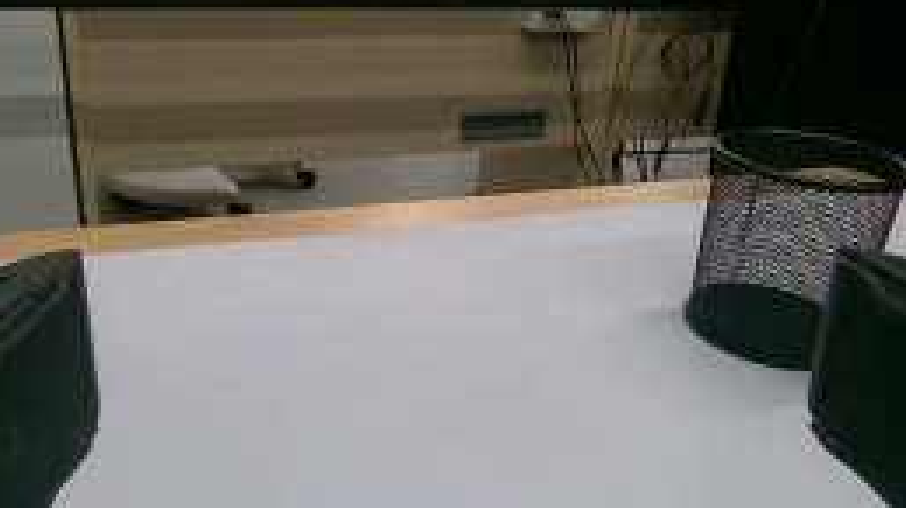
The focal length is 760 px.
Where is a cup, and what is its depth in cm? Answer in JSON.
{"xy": [806, 187], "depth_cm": 33.6}
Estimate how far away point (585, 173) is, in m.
1.809
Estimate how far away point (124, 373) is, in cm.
34.4
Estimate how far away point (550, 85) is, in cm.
170.1
